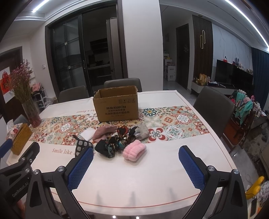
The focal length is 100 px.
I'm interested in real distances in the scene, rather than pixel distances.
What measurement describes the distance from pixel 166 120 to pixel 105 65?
11.001ft

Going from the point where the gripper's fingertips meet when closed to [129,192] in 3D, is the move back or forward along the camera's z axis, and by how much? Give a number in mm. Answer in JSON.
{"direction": "forward", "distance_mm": 133}

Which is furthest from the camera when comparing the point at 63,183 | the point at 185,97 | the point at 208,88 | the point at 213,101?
the point at 185,97

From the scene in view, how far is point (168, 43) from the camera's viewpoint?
3.254 m

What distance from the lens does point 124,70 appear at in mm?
1556

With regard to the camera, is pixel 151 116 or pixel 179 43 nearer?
pixel 151 116

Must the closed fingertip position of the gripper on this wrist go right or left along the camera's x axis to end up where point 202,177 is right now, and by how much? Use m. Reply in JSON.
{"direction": "right", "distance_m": 0.049}

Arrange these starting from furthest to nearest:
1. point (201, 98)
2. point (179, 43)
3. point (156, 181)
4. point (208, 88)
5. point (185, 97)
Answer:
point (179, 43), point (185, 97), point (201, 98), point (208, 88), point (156, 181)

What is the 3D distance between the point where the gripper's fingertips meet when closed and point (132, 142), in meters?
0.281

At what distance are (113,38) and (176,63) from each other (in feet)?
8.784

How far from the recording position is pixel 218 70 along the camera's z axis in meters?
2.053

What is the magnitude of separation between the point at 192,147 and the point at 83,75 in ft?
6.448

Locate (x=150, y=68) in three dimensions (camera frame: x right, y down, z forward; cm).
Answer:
(23.1, -76.7, 154.8)

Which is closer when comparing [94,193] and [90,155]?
[90,155]

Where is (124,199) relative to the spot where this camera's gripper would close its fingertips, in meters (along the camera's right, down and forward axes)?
(-0.039, 0.220, 0.114)

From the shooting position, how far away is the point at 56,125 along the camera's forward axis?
580 mm

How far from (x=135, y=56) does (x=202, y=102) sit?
1.221 meters

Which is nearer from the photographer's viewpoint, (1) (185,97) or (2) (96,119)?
(2) (96,119)

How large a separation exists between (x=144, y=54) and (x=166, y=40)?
2.998m

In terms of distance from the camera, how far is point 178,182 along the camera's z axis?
27.4 cm

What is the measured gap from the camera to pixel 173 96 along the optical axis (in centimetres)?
80.8

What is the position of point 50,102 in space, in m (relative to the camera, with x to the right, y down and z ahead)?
(-1.761, -0.285, 1.569)

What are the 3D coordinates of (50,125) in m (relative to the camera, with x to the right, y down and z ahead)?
(-0.640, 0.070, 0.583)

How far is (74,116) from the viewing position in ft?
2.174

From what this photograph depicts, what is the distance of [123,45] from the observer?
131.7 cm

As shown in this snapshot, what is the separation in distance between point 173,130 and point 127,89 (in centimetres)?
36.3

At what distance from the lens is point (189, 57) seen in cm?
233.3
